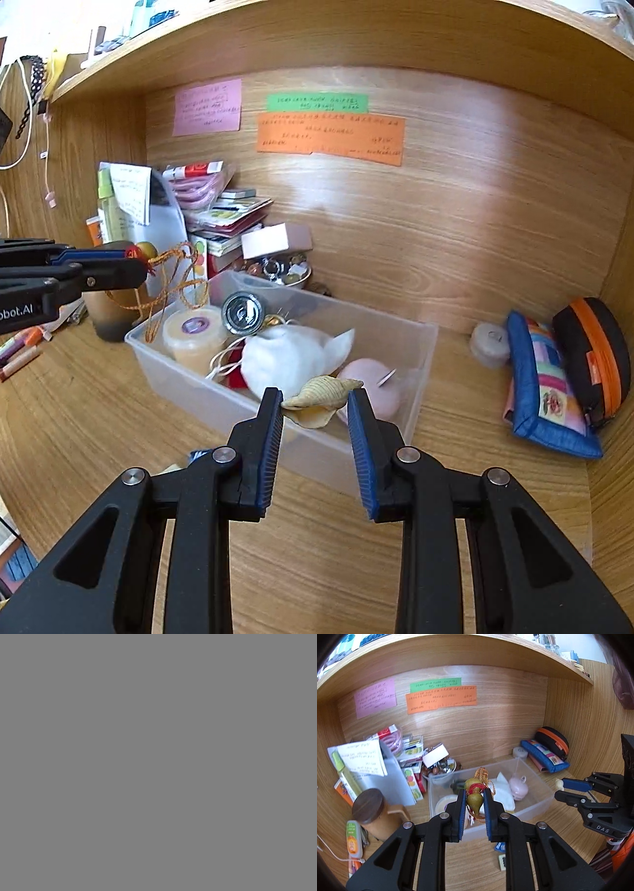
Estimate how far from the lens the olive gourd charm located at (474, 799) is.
11.1cm, roughly.
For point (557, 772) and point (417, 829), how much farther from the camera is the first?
Close to 32.9cm.
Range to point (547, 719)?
It's roughly 44.8cm from the lens.
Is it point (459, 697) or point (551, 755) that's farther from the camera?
It would be point (551, 755).
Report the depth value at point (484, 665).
The depth is 28.3cm.
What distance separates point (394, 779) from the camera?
Depth: 24.8cm.
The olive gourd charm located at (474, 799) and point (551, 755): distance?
Just about 38.7cm.
